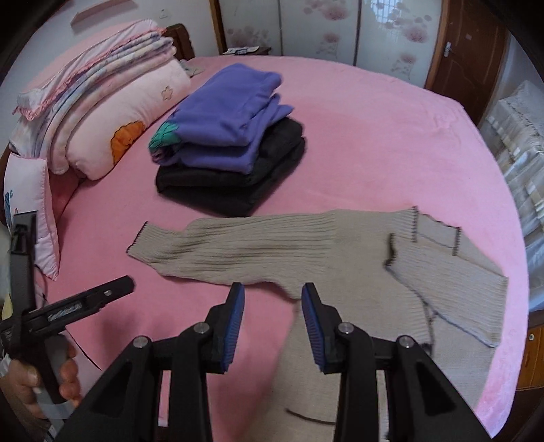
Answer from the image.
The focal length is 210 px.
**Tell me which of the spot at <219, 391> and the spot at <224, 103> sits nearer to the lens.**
spot at <219, 391>

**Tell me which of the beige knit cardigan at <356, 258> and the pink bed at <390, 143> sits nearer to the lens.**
beige knit cardigan

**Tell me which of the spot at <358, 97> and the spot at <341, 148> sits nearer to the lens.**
spot at <341, 148>

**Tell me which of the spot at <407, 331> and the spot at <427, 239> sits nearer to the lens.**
spot at <407, 331>

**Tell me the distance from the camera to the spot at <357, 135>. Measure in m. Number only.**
0.527

